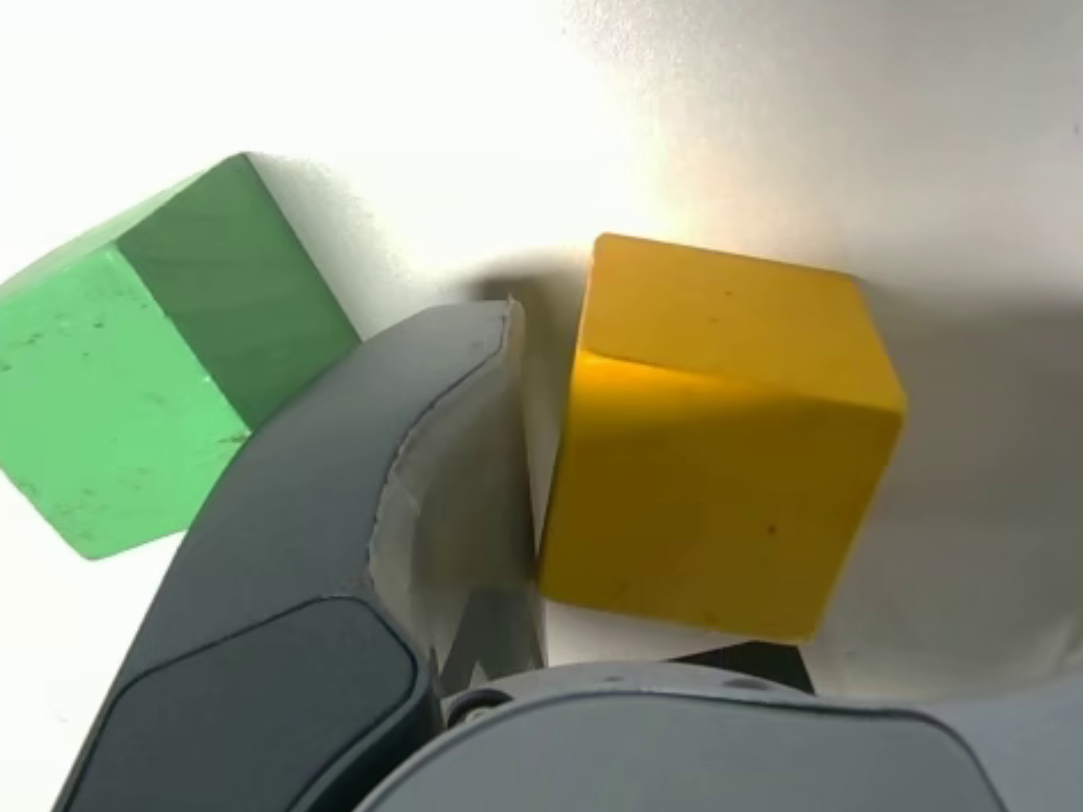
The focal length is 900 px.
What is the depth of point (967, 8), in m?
0.117
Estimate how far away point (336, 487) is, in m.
0.086
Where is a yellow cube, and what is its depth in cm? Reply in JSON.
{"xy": [733, 427], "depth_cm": 10.6}
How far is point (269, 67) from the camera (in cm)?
13.3
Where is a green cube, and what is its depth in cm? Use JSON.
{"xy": [120, 368], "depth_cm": 11.5}
